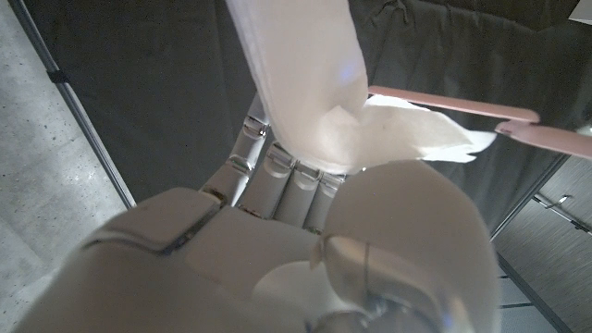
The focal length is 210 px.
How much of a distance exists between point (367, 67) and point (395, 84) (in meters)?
0.094

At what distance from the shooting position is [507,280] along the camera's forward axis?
1.596 metres

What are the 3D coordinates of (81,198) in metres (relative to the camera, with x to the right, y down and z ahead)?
(-0.680, 0.071, 0.641)

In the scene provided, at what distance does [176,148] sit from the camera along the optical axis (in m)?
0.616

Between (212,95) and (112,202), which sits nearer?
(212,95)

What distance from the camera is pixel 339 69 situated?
0.092m

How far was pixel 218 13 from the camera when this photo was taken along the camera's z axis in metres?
0.439

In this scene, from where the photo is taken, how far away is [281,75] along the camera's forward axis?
81 millimetres

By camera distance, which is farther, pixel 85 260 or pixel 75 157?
pixel 75 157

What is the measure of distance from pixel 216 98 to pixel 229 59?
3.89 inches

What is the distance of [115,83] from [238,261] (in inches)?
26.07

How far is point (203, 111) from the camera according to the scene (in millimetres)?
557

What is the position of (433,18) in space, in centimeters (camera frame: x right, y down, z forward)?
(30.8, -33.0, 47.3)

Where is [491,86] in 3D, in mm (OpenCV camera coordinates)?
(536, -225, 574)

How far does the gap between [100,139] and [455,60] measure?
0.989 meters

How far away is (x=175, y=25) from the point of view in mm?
447

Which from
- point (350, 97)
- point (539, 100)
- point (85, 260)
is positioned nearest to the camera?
point (85, 260)

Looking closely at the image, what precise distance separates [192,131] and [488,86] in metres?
0.841

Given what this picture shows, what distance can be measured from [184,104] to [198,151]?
0.133 m

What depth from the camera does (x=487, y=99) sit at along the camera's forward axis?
1.948ft

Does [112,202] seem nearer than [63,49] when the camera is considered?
No

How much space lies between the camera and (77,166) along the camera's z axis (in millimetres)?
618

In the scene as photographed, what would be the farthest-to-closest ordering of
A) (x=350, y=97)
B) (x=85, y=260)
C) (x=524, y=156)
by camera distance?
(x=524, y=156), (x=350, y=97), (x=85, y=260)
